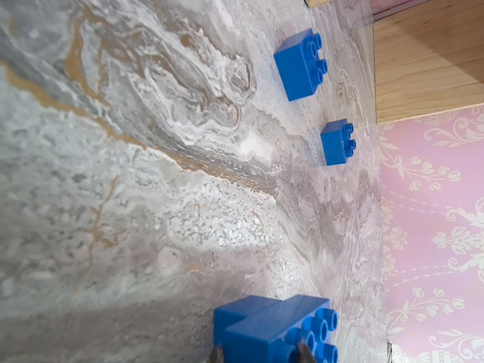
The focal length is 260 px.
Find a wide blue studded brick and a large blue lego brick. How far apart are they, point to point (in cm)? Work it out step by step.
Wide blue studded brick: at (265, 334), depth ~ 8.8 cm
Large blue lego brick: at (303, 70), depth ~ 17.1 cm
Difference across the image ~ 13.0 cm
Depth difference = 17.1 - 8.8 = 8.3 cm
Straight-line distance = sqrt(difference across the image**2 + depth difference**2) = sqrt(13.0**2 + 8.3**2) = 15.4 cm
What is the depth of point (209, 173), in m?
0.12
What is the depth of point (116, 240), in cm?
8.1
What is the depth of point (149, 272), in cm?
9.0
